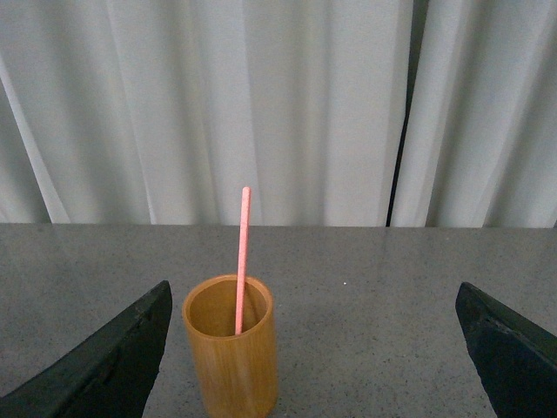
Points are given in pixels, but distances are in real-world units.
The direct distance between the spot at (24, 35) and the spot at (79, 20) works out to 8cm.
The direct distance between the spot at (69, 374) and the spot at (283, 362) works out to 37cm.
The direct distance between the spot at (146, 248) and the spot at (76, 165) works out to 20cm.
